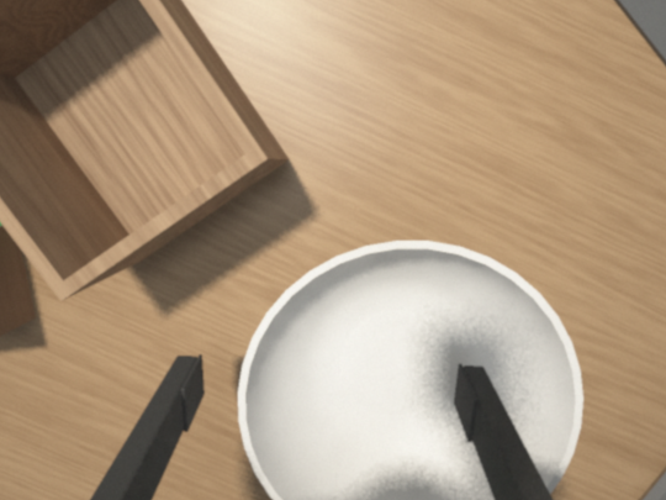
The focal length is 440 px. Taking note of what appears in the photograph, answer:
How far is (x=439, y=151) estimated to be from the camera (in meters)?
0.202

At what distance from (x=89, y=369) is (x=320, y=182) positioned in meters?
0.150

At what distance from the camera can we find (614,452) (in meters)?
0.231

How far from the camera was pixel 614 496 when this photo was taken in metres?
0.235

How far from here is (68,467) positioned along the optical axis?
239mm

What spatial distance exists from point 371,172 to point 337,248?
0.040m

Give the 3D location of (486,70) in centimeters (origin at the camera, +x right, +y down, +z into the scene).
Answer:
(6.9, -8.1, 19.5)

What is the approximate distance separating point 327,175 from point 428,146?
1.91 inches

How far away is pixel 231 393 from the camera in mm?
229

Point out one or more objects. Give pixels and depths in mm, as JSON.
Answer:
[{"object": "bowl", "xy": [387, 393], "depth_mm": 223}, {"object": "bin", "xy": [77, 91], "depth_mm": 198}]

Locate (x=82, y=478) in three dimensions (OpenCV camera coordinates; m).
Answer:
(-0.131, 0.118, 0.241)

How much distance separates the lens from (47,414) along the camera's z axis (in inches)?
9.20

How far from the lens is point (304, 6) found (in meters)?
0.191

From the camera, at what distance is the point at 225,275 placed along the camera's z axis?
21.7 cm
